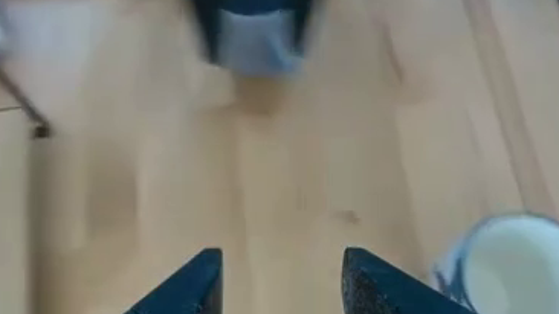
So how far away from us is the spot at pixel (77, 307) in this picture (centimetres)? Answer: 39.1 cm
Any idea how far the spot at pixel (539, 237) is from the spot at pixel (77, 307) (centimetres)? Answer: 34.6 cm
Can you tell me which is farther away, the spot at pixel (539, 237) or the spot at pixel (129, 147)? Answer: the spot at pixel (129, 147)
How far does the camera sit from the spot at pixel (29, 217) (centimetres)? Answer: 37.8 cm
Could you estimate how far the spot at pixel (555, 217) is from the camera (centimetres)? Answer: 43.5 cm
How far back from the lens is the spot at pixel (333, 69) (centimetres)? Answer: 48.1 cm
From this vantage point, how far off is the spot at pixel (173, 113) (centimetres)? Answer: 45.9 cm
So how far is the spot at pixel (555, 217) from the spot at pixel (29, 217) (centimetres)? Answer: 43.6 cm
